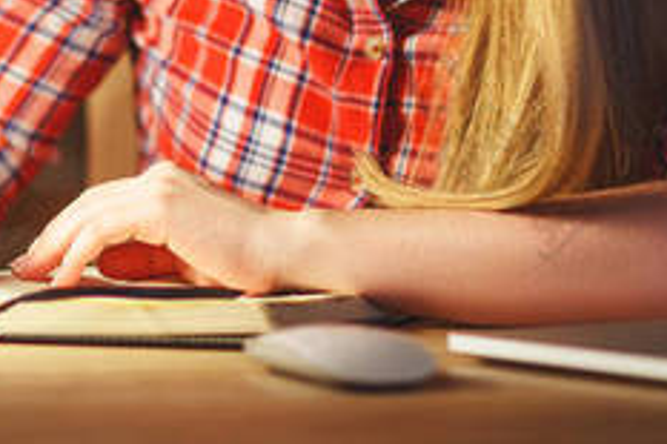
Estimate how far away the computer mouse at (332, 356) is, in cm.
181.5
